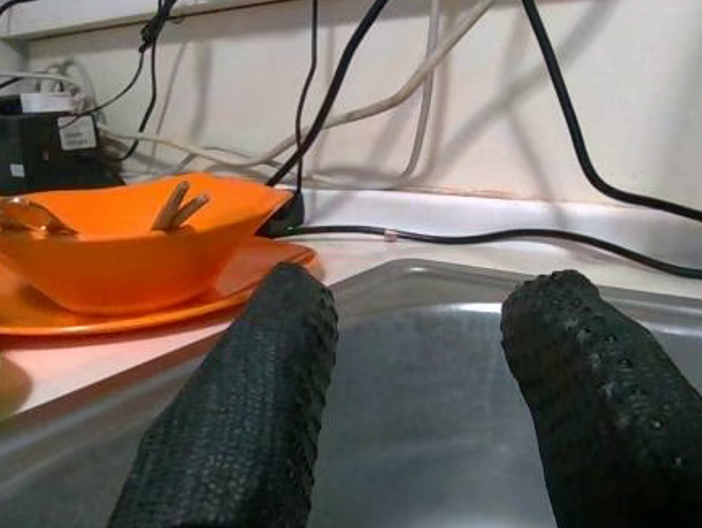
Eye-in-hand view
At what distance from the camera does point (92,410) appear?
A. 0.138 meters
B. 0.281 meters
B. 0.281 meters
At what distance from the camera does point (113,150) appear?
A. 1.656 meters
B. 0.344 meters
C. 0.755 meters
C. 0.755 meters
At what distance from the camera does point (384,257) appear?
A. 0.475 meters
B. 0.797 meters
A. 0.475 meters
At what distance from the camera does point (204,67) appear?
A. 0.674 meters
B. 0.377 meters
A. 0.674 meters
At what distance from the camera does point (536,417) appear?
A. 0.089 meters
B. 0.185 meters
A. 0.089 meters
